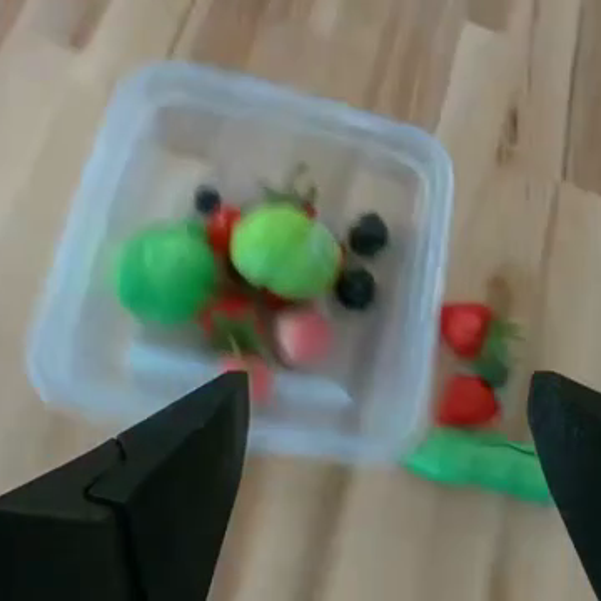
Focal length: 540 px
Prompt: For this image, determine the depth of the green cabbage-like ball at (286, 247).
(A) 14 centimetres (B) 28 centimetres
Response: (B) 28 centimetres

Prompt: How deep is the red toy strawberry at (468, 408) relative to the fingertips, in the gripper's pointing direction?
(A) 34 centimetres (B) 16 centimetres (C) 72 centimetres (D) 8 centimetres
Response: (B) 16 centimetres

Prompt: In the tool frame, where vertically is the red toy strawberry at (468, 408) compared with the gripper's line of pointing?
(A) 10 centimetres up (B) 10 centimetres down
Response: (B) 10 centimetres down

